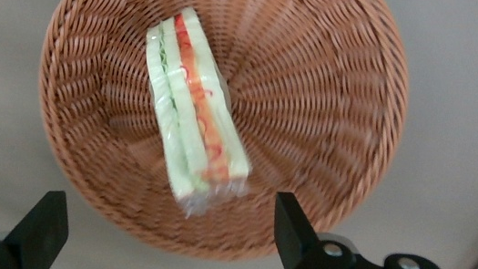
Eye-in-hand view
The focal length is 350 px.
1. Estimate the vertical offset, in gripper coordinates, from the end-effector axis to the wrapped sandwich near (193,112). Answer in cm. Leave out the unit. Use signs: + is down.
-2.1
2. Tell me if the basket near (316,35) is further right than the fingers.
yes
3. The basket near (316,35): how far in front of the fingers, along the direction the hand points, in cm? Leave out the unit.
15.1
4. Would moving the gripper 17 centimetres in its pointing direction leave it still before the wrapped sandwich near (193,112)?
no
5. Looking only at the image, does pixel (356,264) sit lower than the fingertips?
yes
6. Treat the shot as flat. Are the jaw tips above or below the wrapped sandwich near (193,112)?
below
